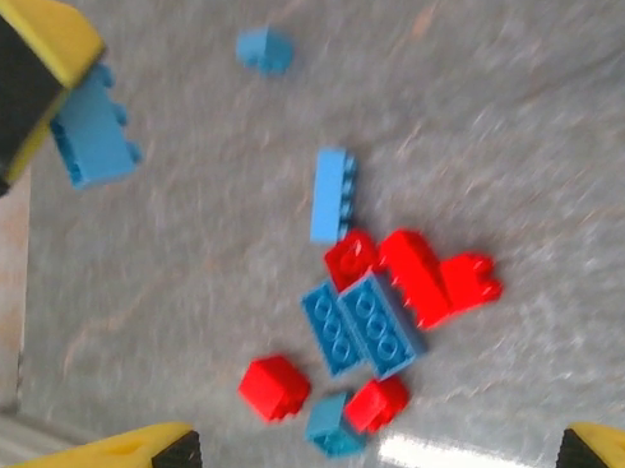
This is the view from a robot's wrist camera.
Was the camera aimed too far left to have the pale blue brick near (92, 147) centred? No.
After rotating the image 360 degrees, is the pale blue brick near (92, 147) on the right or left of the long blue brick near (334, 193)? Left.
